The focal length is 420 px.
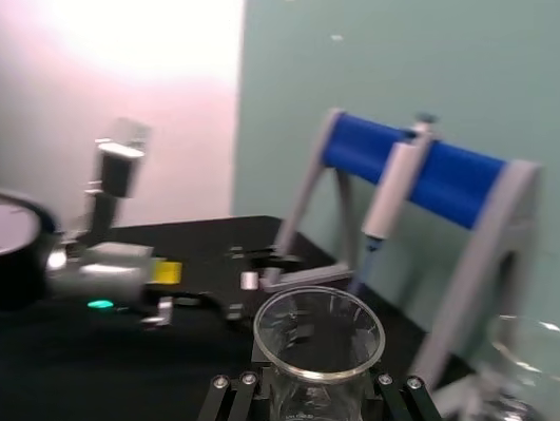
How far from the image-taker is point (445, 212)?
0.40 m

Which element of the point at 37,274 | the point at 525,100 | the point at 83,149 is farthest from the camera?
the point at 83,149

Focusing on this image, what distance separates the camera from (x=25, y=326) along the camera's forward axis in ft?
1.63

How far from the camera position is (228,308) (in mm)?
369

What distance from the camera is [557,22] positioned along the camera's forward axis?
396 mm

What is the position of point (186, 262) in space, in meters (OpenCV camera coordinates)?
(-0.089, 0.049, 0.397)

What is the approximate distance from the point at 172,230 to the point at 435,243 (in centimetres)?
47.0

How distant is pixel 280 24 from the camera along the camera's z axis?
2.878 feet

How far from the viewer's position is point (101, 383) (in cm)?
42.4

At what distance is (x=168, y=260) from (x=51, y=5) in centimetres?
73.6

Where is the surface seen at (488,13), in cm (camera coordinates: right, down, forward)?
(23.5, -22.2, 45.8)

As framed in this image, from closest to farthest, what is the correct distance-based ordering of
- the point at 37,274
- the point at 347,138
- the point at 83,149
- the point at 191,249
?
the point at 37,274
the point at 347,138
the point at 191,249
the point at 83,149

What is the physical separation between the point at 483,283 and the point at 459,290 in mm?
22

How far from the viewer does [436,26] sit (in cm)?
52.4

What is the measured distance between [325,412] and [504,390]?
290 mm

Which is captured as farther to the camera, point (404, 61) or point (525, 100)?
point (404, 61)

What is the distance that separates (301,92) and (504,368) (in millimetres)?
618

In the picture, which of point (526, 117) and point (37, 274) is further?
point (526, 117)

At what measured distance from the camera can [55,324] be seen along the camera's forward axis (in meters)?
0.51

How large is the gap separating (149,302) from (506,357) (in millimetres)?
319

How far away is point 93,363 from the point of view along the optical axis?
17.73 inches

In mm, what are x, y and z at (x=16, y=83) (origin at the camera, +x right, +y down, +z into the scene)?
(-544, -262, 873)

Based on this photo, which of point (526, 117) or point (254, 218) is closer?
point (526, 117)
